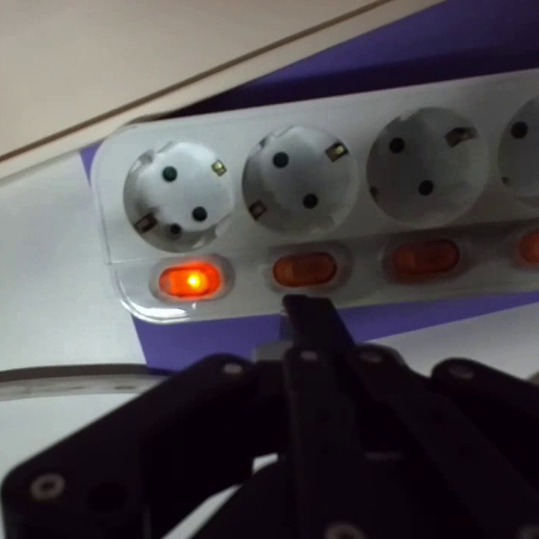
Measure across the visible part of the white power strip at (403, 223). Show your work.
True size: about 7.2 cm
Endpoints: (385, 90), (414, 299)
Size in the image = sqrt((414 - 385)^2 + (299 - 90)^2) = 211 px
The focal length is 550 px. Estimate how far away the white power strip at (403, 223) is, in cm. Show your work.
Depth = focal length * true size / size in the image = 550 * 7.2 / 211 = 18.8 cm
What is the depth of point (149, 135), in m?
0.187
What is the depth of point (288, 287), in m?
0.196
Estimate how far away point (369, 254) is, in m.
0.191
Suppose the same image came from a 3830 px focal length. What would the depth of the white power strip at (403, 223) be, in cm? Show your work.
Depth = focal length * true size / size in the image = 3830 * 7.2 / 211 = 130.7 cm
